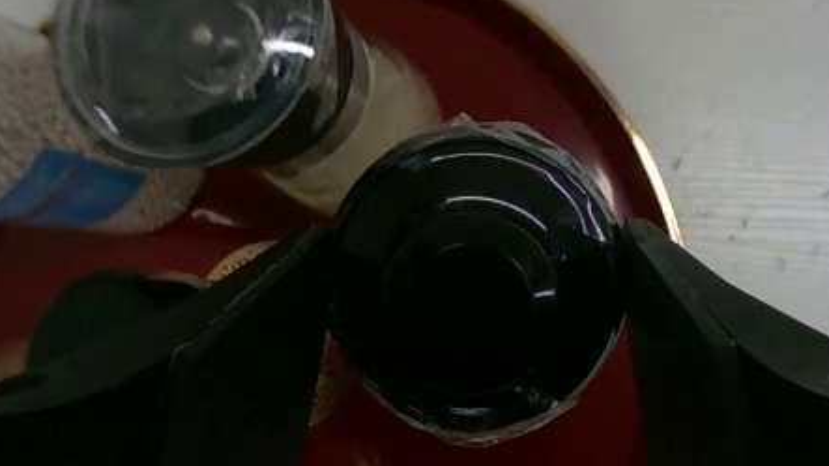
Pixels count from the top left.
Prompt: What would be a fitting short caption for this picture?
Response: Black-topped container between gripper fingers

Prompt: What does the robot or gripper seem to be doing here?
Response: Grasping a container on a red tray, or setting it down

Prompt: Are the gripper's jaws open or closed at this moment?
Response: Partly open, around an object

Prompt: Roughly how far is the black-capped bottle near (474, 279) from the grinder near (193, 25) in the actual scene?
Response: Approx. 3.1 in

